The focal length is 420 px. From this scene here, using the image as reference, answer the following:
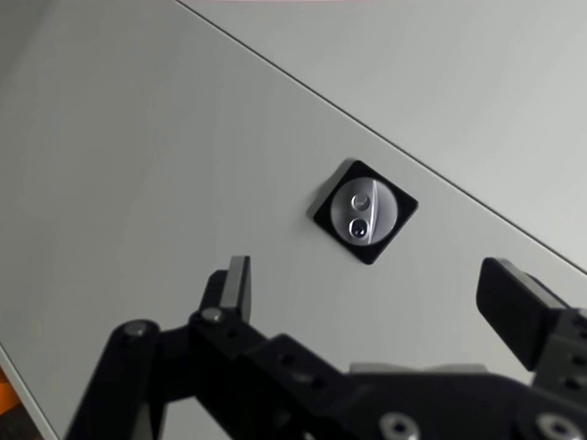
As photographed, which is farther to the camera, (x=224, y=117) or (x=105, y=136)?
(x=105, y=136)

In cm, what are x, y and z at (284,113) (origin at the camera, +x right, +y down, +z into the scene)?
(-1.3, -13.9, 54.3)

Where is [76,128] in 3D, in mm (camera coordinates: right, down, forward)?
(-357, -151, 675)

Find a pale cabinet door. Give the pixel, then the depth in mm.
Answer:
[139,184], 615 mm

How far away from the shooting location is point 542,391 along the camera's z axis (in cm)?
8.0

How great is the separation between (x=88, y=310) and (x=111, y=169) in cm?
21.6

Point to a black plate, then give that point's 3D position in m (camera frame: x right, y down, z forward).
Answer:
[406, 205], at (0.126, -0.016, 0.472)

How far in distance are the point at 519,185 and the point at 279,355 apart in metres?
0.424

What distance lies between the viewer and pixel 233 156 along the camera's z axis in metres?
0.563

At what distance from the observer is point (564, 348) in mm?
96

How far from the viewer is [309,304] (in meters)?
0.504

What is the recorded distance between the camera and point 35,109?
71.7cm

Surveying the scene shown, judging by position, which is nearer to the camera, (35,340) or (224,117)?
(224,117)

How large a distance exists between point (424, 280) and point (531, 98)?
0.220 meters

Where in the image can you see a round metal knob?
(364, 211)

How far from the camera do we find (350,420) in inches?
2.85

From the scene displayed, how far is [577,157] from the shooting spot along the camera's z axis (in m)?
0.423

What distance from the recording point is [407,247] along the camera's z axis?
0.470 meters

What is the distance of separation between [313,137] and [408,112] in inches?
4.58

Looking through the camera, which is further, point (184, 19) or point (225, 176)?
point (184, 19)
